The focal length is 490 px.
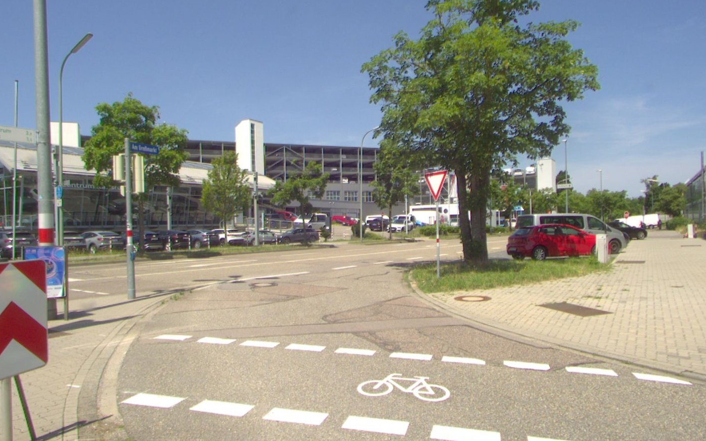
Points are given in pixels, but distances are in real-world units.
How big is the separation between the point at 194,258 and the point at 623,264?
19.0 metres

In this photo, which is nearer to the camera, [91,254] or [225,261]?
[225,261]

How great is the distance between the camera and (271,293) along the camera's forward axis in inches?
472

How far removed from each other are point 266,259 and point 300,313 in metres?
15.5

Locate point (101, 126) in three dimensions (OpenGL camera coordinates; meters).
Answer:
(-13.04, 4.67, -25.20)

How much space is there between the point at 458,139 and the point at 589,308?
6249 mm

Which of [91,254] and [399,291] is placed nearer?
[399,291]

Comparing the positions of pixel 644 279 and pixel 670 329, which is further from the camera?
pixel 644 279

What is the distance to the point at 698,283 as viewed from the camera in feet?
38.7

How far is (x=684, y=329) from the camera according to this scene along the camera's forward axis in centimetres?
743

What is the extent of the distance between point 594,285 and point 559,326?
487 centimetres

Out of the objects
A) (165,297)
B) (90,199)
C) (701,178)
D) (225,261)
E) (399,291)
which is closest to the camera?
(165,297)

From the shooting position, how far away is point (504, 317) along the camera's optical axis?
8726 millimetres

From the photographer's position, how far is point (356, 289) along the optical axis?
12750 mm

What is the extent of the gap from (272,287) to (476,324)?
6.10 m

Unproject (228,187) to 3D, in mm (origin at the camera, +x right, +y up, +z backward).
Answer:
(-9377, 2337, -36702)

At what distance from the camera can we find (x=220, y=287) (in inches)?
509

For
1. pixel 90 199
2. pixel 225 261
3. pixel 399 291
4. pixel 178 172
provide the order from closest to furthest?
pixel 399 291 → pixel 225 261 → pixel 178 172 → pixel 90 199

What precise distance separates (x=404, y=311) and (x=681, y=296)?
563cm

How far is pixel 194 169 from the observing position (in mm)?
61143

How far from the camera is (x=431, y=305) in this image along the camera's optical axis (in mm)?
10213

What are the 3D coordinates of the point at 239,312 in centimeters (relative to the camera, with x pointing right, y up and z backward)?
(-214, -166, -913)

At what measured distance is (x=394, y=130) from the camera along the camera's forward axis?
18493mm
